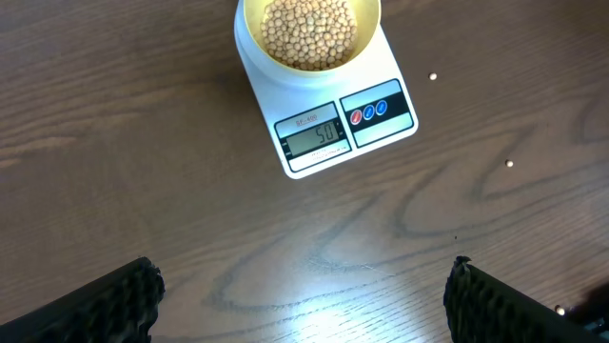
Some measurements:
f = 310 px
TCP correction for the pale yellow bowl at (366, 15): Right 0.06 meters, then up 0.08 meters.
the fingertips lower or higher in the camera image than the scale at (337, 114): Lower.
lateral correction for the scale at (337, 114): Right 0.03 meters.
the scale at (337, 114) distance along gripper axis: 0.24 meters.
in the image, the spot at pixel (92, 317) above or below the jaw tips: Below.
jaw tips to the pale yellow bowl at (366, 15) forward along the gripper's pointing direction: 0.25 meters.
